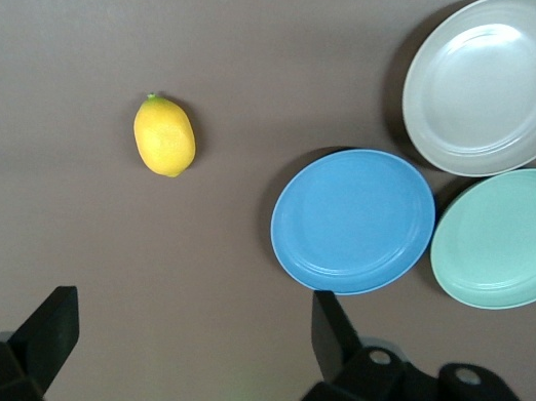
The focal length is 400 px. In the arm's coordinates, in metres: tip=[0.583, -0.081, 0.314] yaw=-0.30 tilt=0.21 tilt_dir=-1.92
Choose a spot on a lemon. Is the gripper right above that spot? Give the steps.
Lemon: pixel (161, 124)
Going straight down, the gripper lands at: (214, 132)
Offset right in the image ≈ -0.053 m
Offset up in the image ≈ 0.021 m
Image right, in the arm's axes = (cos(yaw), sin(yaw)) = (cos(-0.30), sin(-0.30)) = (0.955, -0.296)
Image up, in the arm's axes = (-sin(yaw), cos(yaw)) = (0.296, 0.955)
Move = offset right × image right + offset up × image up = -0.053 × (0.955, -0.296) + 0.021 × (0.296, 0.955) = (-0.044, 0.036) m
Target = tip + move = (0.583, -0.081) + (-0.044, 0.036) = (0.539, -0.045) m
Distance to move = √((-0.044)² + 0.036²) = 0.057 m
Lined up (within 0.02 m)? 0.057 ≥ 0.02, so no
